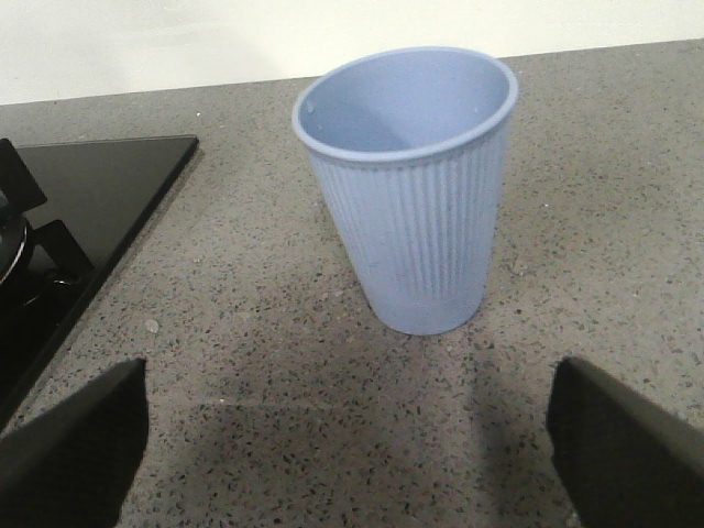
**Need the left-right offset of the light-blue ribbed cup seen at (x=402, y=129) wrt the fingertips. Give it in inches.**
right 0.9

**vertical offset, wrist-cam image, gripper line to the light-blue ribbed cup
Give it in inches.**
up 1.5

**Report the distance the light-blue ribbed cup lies ahead of the fingertips along the gripper's heading. Give it in inches. Just the number.**
5.8

